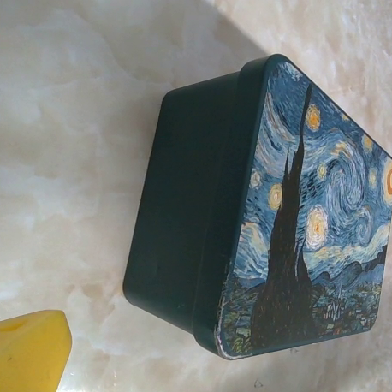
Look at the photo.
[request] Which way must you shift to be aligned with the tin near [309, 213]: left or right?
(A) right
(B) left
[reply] A
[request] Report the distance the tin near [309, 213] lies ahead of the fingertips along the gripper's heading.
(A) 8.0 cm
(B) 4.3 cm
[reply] A
